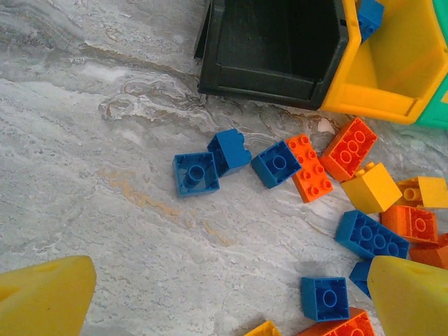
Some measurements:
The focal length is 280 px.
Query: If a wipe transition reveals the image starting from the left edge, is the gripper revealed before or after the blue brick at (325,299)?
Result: before
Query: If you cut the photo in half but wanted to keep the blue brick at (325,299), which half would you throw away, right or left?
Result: left
